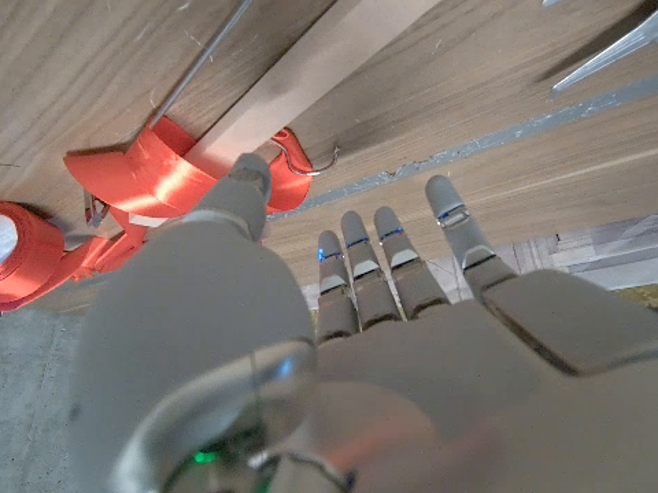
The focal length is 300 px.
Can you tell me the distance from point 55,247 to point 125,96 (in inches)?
8.82

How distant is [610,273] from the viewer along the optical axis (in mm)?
401

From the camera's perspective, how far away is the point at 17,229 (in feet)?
0.962

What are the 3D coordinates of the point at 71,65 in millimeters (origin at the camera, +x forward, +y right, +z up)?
(176, -148, 96)

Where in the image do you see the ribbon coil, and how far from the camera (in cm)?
(161,158), 21.7 cm

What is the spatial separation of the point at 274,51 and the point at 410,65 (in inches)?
3.21

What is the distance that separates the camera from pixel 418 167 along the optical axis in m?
0.282

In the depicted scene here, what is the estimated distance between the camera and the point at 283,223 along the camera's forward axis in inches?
14.50

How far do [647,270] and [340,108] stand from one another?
439 millimetres

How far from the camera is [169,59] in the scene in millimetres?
177

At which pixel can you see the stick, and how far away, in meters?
(306,74), 0.190 meters

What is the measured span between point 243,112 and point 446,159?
175mm

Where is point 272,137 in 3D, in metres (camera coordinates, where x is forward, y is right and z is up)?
(0.232, -0.043, 0.076)

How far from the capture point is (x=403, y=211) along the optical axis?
0.356m

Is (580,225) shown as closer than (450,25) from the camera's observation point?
No

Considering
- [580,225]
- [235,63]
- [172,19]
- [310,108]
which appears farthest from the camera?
[580,225]

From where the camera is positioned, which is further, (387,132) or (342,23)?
(387,132)

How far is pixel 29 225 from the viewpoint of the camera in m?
0.298

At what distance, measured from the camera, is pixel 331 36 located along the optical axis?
170 mm
